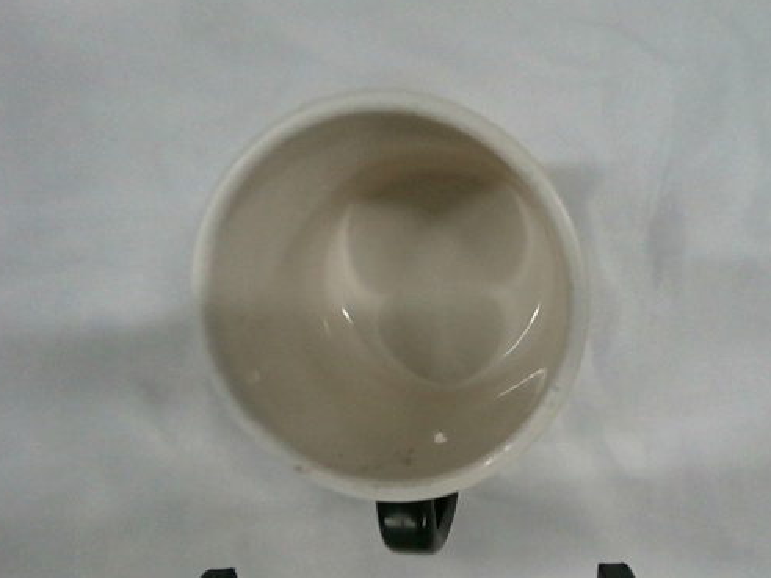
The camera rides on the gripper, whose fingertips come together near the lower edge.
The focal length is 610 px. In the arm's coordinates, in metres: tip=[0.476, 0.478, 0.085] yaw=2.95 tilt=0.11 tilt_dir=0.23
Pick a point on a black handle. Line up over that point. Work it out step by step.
Black handle: pixel (412, 527)
Where the gripper would land: (438, 517)
Error right in the image ≈ -0.007 m
Error up in the image ≈ -0.003 m
Image right, in the arm's axes = (cos(yaw), sin(yaw)) = (cos(2.95), sin(2.95)) = (-0.982, 0.190)
Image up, in the arm's axes = (-sin(yaw), cos(yaw)) = (-0.190, -0.982)
Move = error right × image right + error up × image up = -0.007 × (-0.982, 0.190) + (-0.003) × (-0.190, -0.982) = (0.007, 0.002) m
Goal = tip + move = (0.476, 0.478) + (0.007, 0.002) = (0.483, 0.480) m
Distance to move = √(0.007² + 0.002²) = 0.007 m
Already lined up (within 0.02 m)? 0.007 < 0.02, so yes
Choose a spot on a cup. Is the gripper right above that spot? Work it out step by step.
Cup: pixel (390, 295)
Where the gripper would land: (438, 517)
Error right in the image ≈ -0.018 m
Error up in the image ≈ 0.072 m
Image right, in the arm's axes = (cos(yaw), sin(yaw)) = (cos(2.95), sin(2.95)) = (-0.982, 0.190)
Image up, in the arm's axes = (-sin(yaw), cos(yaw)) = (-0.190, -0.982)
Move = error right × image right + error up × image up = -0.018 × (-0.982, 0.190) + 0.072 × (-0.190, -0.982) = (0.004, -0.074) m
Goal = tip + move = (0.476, 0.478) + (0.004, -0.074) = (0.480, 0.404) m
Distance to move = √(0.004² + (-0.074)²) = 0.074 m
Lined up (within 0.02 m)? 0.074 ≥ 0.02, so no
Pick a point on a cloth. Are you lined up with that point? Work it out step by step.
Cloth: pixel (743, 141)
Where the gripper would land: (438, 517)
Error right in the image ≈ 0.103 m
Error up in the image ≈ 0.123 m
Image right, in the arm's axes = (cos(yaw), sin(yaw)) = (cos(2.95), sin(2.95)) = (-0.982, 0.190)
Image up, in the arm's axes = (-sin(yaw), cos(yaw)) = (-0.190, -0.982)
Move = error right × image right + error up × image up = 0.103 × (-0.982, 0.190) + 0.123 × (-0.190, -0.982) = (-0.125, -0.101) m
Goal = tip + move = (0.476, 0.478) + (-0.125, -0.101) = (0.351, 0.377) m
Distance to move = √((-0.125)² + (-0.101)²) = 0.161 m
Lined up (within 0.02 m)? 0.161 ≥ 0.02, so no
